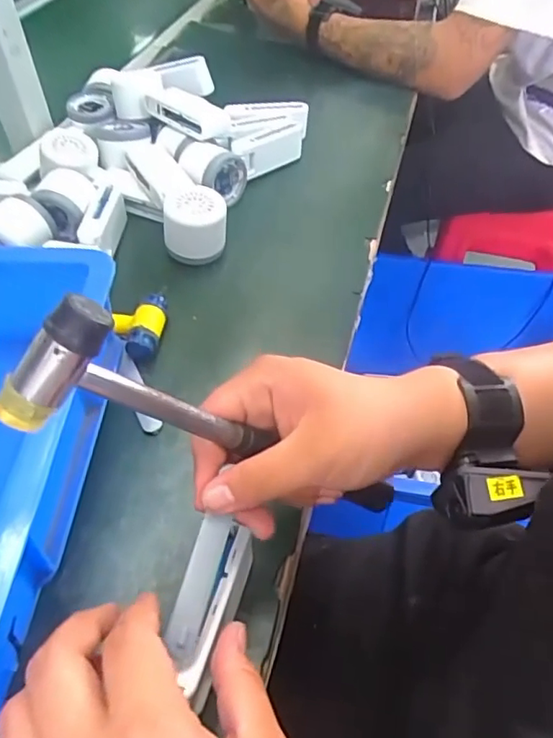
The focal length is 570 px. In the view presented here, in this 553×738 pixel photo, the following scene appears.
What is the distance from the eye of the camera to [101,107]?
2.162 feet

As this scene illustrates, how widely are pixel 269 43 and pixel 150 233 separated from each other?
515 millimetres

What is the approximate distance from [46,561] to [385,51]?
0.751 metres

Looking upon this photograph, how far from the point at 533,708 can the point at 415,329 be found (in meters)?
1.045

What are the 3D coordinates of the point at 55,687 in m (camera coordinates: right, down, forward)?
(-0.085, 0.122, 0.216)

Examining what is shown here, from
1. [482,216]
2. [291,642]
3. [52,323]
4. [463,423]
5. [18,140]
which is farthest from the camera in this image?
[482,216]

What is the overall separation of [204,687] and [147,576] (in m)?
0.094

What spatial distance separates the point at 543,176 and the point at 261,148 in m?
0.692

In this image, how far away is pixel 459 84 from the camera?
77.9 centimetres

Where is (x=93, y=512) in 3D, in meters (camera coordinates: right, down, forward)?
(-0.123, 0.096, 0.380)

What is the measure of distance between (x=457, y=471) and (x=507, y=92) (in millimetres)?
991

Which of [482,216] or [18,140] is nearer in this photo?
[18,140]

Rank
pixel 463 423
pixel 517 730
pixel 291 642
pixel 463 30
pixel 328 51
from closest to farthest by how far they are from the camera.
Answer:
pixel 517 730, pixel 463 423, pixel 291 642, pixel 463 30, pixel 328 51

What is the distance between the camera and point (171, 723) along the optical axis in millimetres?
192

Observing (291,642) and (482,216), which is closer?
(291,642)

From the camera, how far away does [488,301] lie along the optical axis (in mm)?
1176

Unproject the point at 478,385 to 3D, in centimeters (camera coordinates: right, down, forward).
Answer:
(11.6, 1.0, 32.6)

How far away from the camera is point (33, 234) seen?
1.723 feet

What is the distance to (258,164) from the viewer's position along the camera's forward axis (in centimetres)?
63.5

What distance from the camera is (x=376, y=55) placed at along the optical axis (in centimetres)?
77.6

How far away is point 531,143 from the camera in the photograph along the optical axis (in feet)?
3.293

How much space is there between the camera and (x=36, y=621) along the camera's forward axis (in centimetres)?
33.1
